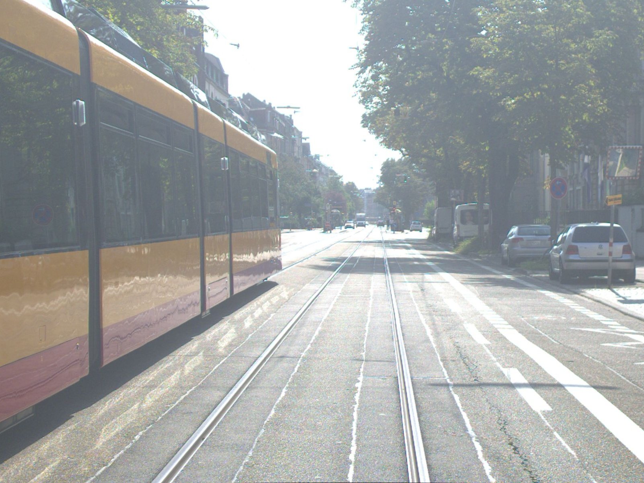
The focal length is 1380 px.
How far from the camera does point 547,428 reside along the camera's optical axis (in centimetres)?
993

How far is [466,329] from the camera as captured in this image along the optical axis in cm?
1885

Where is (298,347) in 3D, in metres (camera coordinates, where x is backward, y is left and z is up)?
(-15.89, 0.27, -1.21)

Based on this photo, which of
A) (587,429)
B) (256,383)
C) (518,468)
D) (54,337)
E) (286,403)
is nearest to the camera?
(518,468)

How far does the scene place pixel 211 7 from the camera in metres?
45.1

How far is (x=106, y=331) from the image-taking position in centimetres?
1082

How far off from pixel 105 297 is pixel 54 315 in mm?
1601

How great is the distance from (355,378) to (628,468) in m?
4.65

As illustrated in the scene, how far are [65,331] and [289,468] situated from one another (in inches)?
81.6

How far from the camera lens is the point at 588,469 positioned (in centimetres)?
834

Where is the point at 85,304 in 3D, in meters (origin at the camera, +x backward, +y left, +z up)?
(-10.11, 1.72, -0.46)

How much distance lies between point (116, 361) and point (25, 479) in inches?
143

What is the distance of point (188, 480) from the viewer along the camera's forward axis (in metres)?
7.94

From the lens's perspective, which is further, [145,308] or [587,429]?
[145,308]

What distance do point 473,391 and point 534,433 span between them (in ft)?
6.66

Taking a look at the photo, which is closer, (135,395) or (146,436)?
(146,436)

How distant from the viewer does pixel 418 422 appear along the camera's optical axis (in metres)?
10.5

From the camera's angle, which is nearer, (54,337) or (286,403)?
(54,337)

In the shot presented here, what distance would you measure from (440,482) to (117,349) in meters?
4.31

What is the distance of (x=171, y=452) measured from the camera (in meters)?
8.79

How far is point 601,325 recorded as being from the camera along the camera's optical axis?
66.7ft

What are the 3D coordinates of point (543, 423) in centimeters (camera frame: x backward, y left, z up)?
(-1003, -162, -132)

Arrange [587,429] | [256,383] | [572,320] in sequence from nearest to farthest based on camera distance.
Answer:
[587,429]
[256,383]
[572,320]
